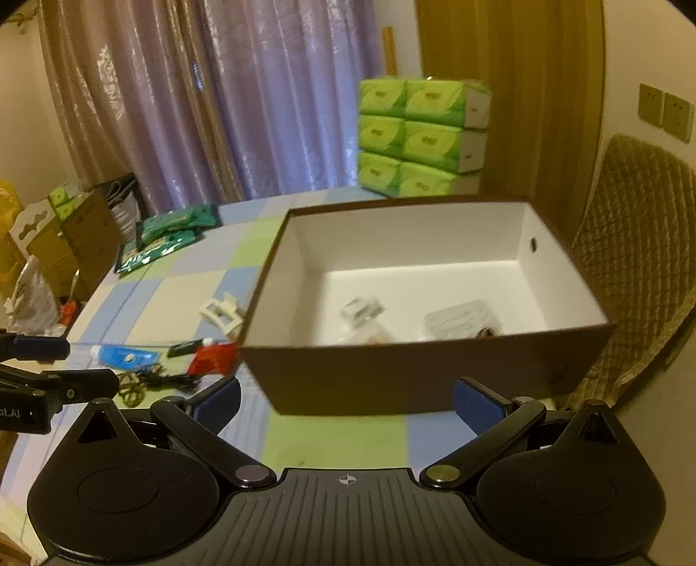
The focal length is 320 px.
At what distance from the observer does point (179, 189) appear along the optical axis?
59.35 inches

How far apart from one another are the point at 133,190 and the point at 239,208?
1.149 m

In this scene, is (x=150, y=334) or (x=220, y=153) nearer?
(x=150, y=334)

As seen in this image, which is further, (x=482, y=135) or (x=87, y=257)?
(x=87, y=257)

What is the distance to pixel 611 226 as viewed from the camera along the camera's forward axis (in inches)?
22.21

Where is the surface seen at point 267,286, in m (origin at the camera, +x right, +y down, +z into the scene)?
(-0.083, -0.017, 0.336)

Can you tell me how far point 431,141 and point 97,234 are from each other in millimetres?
1385

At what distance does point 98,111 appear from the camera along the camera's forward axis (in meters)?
1.178

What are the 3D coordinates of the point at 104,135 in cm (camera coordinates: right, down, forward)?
(-138.2, -95.3, 128.9)

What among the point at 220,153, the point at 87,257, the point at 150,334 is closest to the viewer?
the point at 150,334

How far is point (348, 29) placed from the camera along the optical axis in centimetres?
102.5

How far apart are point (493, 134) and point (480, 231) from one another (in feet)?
1.241

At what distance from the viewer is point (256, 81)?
4.037ft

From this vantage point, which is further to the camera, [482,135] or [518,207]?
[482,135]

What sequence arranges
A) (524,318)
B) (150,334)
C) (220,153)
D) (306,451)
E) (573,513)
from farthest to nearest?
(220,153) > (150,334) > (524,318) > (306,451) > (573,513)

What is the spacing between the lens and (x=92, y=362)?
43.0cm

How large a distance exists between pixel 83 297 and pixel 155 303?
903 mm

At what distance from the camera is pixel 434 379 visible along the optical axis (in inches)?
10.63

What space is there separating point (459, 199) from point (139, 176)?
1.727 meters

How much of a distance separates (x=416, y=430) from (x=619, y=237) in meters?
0.667

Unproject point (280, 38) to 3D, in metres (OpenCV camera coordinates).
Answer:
(-0.292, -1.163, 1.065)

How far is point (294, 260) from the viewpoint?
449mm

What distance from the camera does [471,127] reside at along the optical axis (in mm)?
469
